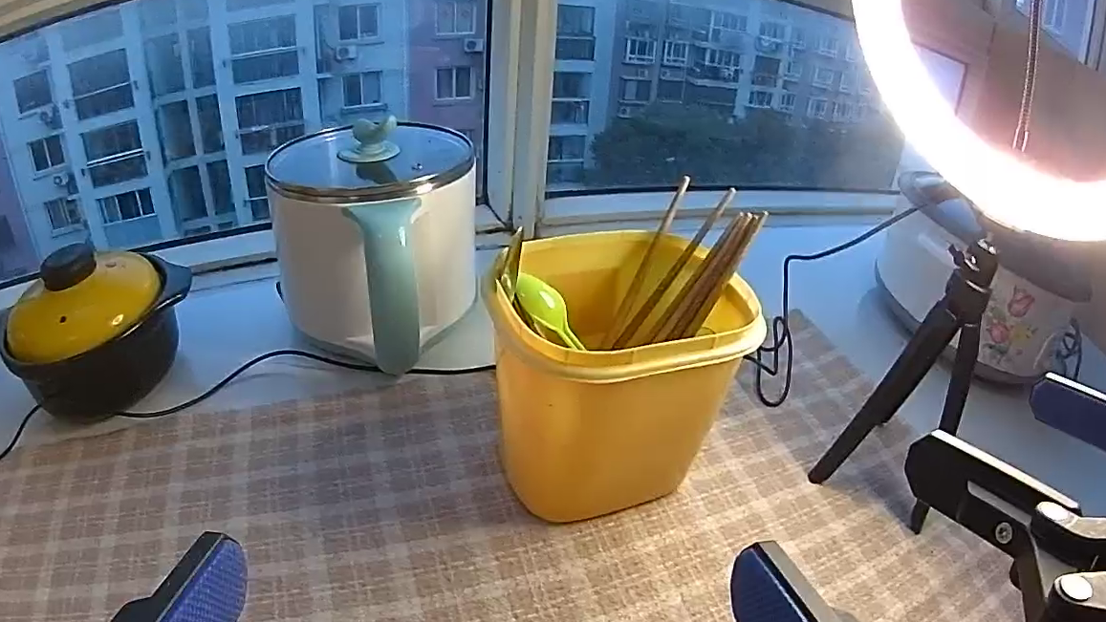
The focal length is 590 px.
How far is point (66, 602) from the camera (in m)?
0.283
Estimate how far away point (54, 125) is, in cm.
45.1
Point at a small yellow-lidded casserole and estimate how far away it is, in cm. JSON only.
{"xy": [95, 327], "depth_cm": 36.8}
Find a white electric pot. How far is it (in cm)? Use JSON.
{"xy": [377, 241], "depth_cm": 36.7}
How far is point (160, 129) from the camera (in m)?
0.500
